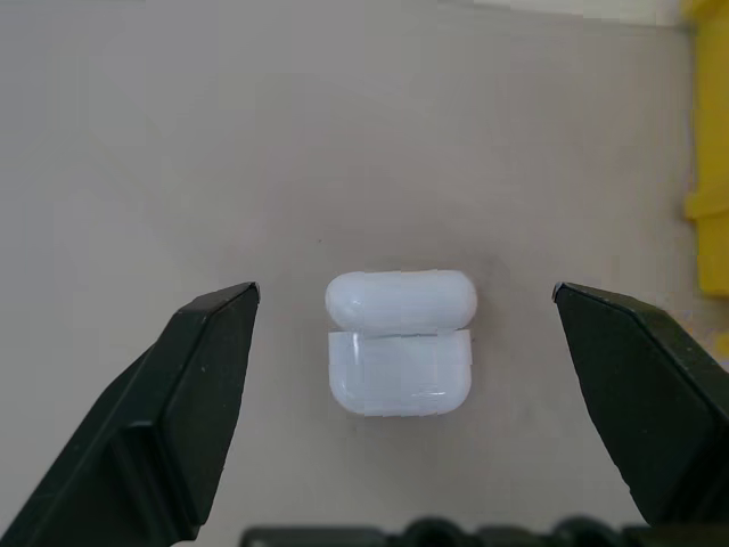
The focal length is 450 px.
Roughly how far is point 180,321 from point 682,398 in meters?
0.078

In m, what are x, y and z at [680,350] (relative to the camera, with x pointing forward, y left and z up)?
(0.068, -0.049, -0.012)

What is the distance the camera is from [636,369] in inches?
2.91

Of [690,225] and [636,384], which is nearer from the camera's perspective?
[636,384]

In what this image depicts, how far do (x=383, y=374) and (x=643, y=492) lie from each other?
0.084m

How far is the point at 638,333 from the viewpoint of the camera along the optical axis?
0.074m

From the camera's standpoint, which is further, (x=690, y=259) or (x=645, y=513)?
(x=690, y=259)

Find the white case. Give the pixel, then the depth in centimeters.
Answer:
[399, 367], 14.6 centimeters

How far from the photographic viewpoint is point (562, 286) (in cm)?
10.2

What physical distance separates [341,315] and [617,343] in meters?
0.083

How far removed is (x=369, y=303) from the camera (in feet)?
0.459

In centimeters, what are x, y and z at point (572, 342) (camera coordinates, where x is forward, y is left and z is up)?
(9.6, -4.5, -1.5)

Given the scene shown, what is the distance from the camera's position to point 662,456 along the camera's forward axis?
6.8 centimetres

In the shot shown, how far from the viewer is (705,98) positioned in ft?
0.503

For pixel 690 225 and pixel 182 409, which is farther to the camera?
pixel 690 225

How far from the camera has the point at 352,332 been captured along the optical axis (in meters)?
0.147

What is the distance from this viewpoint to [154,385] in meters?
0.063
